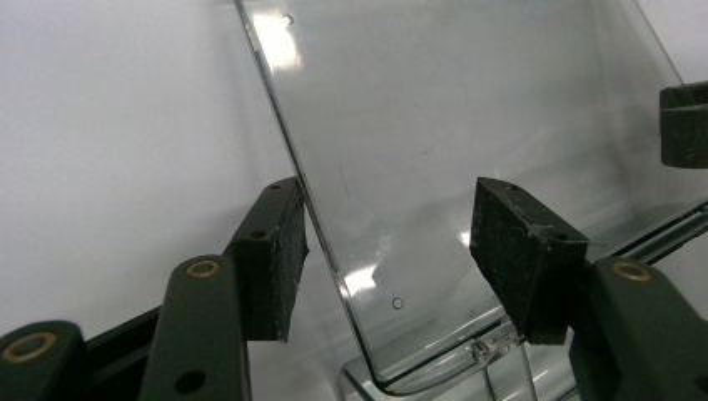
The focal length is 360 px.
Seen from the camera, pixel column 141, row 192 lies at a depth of four inches.
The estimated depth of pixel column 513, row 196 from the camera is three inches.
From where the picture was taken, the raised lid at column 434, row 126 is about six inches away.
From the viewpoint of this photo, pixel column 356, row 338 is five inches away.
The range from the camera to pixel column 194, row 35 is five inches.
